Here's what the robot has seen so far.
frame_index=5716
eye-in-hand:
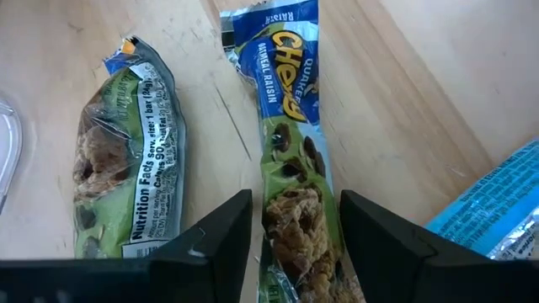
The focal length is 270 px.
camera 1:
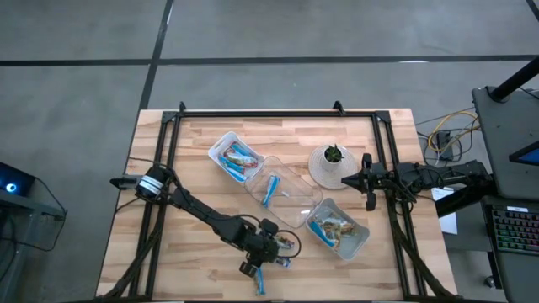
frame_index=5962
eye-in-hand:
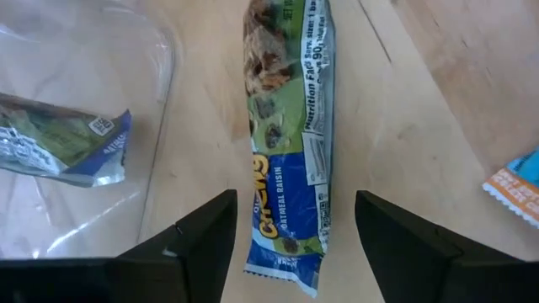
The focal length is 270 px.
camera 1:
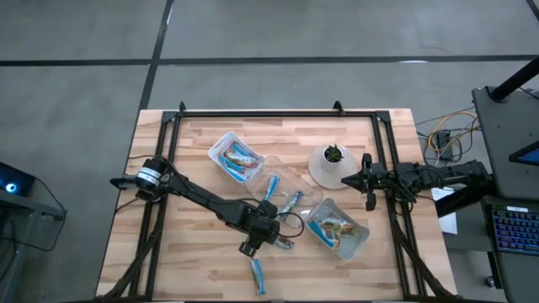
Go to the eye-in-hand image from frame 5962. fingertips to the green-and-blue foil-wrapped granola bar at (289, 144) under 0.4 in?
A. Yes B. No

B

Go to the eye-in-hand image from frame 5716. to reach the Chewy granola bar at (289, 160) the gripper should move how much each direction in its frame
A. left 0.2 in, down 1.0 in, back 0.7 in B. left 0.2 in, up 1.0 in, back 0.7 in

B

